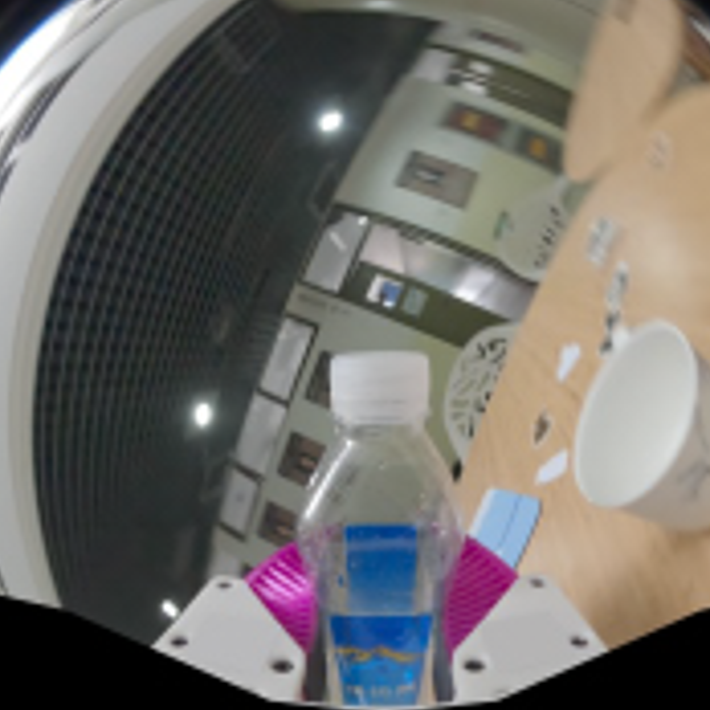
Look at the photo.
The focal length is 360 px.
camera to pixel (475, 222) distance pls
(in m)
4.95

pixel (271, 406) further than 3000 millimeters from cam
Yes

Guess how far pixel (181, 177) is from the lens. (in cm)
243

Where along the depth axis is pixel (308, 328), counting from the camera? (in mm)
4940

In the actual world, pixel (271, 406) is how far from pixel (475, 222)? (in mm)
4031

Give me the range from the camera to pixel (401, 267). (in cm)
511

